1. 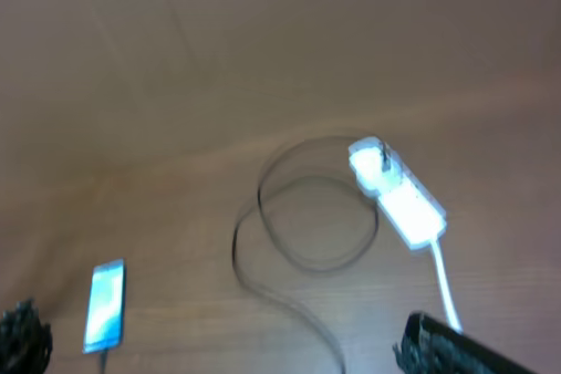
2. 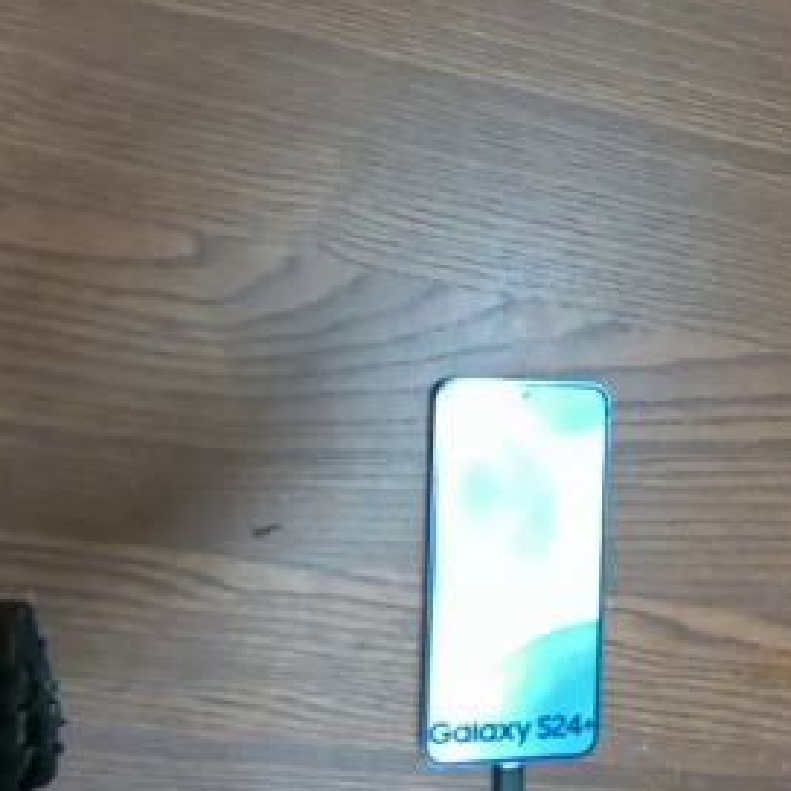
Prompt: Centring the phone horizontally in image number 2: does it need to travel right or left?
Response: Left.

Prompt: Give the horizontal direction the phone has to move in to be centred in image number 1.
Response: Right.

